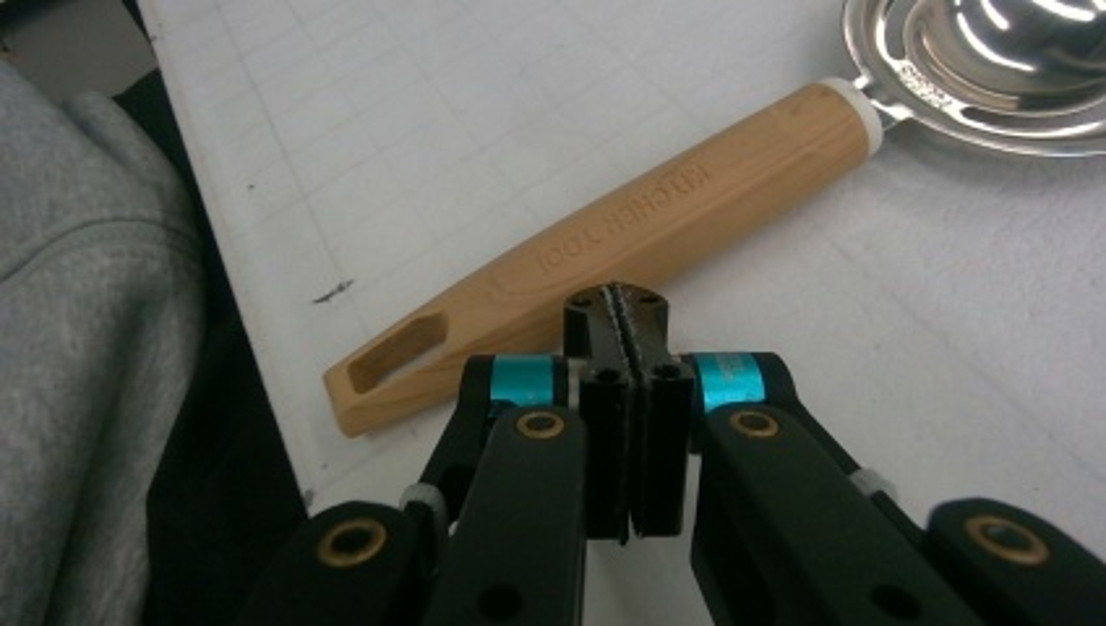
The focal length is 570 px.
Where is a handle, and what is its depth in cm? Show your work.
Pixel: (713, 194)
Endpoints: (335, 407), (869, 106)
Size in pixels = sqrt((869 - 335)^2 + (407 - 106)^2) = 613 px
True size ≈ 12.7 cm
Distance = focal length * true size / size in pixels = 570 * 12.7 / 613 = 11.8 cm
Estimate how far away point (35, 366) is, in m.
0.201
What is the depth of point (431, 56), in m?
0.177
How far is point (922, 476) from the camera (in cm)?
9.6
